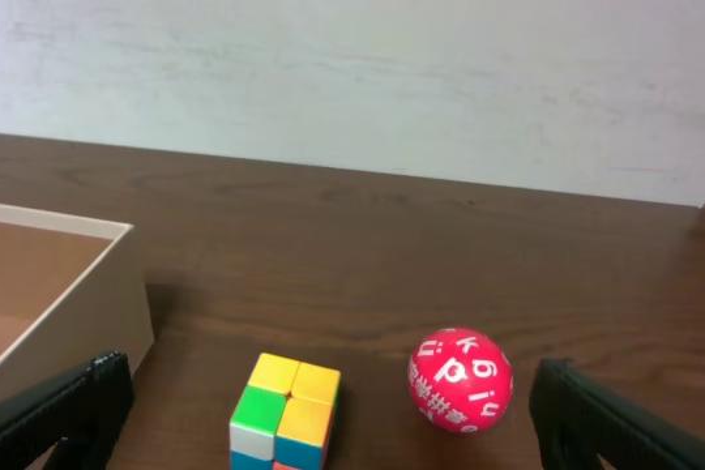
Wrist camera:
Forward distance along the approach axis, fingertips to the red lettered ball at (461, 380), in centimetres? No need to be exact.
Approx. 11cm
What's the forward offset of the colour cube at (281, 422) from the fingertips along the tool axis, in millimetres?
Approx. 82mm
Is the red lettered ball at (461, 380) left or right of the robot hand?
Right
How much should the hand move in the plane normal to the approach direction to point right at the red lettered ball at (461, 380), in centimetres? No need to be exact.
8cm right; 11cm down
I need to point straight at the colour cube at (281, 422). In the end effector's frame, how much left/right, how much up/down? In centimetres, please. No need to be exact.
2cm left; 10cm down
